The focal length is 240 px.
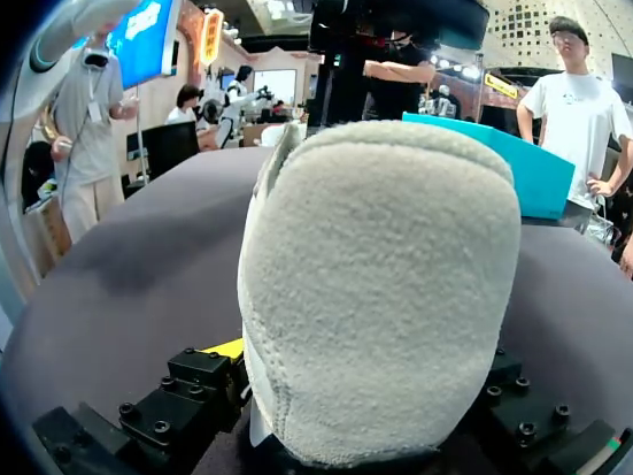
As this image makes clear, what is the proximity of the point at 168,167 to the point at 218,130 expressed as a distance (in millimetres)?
1610

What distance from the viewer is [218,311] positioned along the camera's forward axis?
6.21 inches

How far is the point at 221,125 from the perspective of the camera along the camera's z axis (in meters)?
2.74

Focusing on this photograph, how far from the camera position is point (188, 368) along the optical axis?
0.211 feet

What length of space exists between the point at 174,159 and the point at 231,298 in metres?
1.57

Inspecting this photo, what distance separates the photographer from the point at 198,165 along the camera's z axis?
59.9 centimetres

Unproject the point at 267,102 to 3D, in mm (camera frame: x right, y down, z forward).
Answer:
(-659, -1679, 2663)

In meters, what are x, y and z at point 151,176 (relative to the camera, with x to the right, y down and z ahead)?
(-1.166, -0.433, 1.366)

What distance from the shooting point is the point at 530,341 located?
0.12 metres

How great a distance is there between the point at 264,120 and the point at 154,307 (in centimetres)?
280.5

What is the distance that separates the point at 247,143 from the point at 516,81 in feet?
20.65

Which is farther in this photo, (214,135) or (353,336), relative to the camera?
(214,135)

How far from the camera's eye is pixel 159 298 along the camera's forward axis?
0.16m

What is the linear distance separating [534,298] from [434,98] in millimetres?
5130

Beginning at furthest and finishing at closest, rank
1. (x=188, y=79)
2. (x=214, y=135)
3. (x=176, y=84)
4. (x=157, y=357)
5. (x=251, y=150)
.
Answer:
(x=188, y=79)
(x=176, y=84)
(x=214, y=135)
(x=251, y=150)
(x=157, y=357)

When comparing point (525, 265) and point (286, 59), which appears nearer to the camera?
point (525, 265)

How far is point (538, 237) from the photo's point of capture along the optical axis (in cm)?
26.0

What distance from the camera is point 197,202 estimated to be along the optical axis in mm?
342

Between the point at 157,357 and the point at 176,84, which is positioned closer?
the point at 157,357

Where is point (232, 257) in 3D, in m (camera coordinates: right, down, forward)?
(-0.079, 0.017, 0.217)

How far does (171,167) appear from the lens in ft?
4.50

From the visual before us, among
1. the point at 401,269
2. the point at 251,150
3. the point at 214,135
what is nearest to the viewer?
the point at 401,269

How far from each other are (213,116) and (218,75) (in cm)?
172.9
